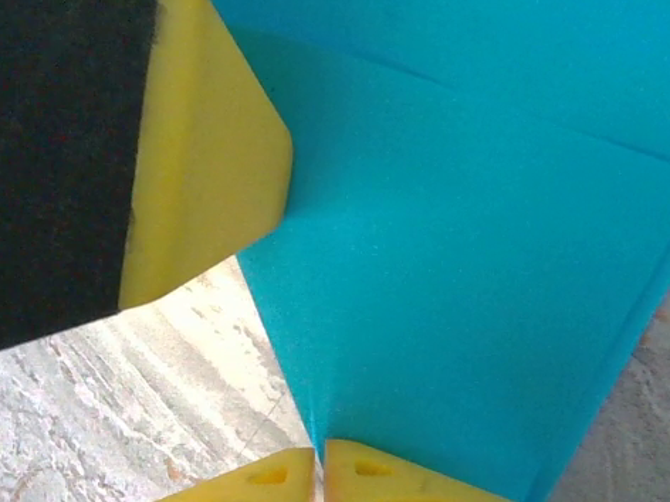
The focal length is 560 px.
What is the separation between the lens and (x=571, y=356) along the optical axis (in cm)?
7.9

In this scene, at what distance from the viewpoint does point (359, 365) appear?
9.1 cm

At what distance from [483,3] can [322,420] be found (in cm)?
7.0

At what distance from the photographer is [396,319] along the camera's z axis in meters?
0.09

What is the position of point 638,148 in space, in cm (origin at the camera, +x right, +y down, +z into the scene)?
(3.9, -1.3, 7.3)

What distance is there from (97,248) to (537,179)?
0.188 ft

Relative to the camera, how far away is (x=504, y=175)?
79 mm

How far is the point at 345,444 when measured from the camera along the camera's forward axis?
89 mm

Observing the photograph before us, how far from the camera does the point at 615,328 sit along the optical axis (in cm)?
7.6

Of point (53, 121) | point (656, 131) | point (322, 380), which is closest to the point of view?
point (53, 121)

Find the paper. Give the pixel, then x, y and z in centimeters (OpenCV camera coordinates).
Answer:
(486,289), at (2.2, 0.6, 8.2)

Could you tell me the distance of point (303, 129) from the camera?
89mm

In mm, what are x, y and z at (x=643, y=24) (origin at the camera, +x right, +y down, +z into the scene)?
(39, -28, 71)

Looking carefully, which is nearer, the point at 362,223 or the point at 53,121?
the point at 53,121

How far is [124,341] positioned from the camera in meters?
0.11

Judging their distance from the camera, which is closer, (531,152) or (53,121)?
(53,121)

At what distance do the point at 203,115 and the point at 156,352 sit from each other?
61 millimetres
